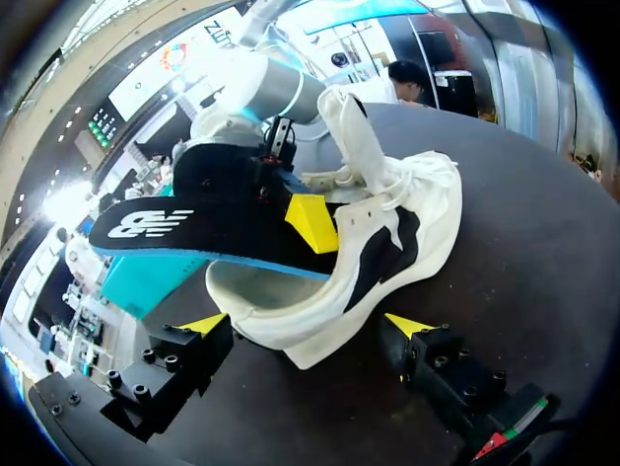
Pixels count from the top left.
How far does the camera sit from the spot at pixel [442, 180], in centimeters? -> Somewhere near 15.4 cm.
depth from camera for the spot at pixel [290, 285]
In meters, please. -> It's about 0.157 m away.
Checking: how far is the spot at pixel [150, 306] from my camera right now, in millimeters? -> 369 mm, roughly.
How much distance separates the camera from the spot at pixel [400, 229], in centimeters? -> It's 14.9 cm away.
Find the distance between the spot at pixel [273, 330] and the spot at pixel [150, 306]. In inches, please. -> Around 17.6 in.
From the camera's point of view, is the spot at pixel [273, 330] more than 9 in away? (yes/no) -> no
